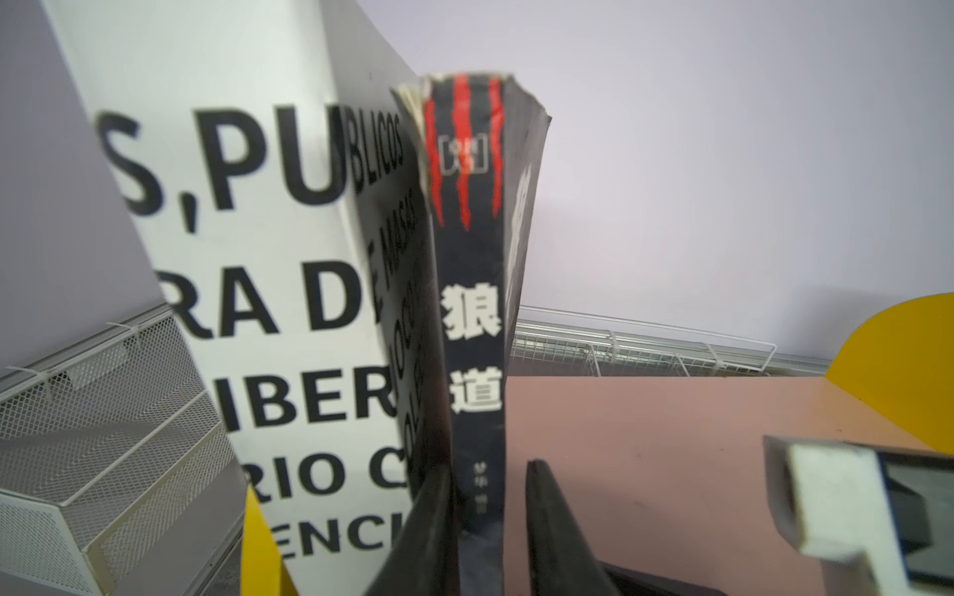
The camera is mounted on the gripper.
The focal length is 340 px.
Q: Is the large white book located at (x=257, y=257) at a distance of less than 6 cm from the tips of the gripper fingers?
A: Nope
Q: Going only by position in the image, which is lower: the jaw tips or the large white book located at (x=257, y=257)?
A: The jaw tips
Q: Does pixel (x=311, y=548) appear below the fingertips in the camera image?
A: Yep
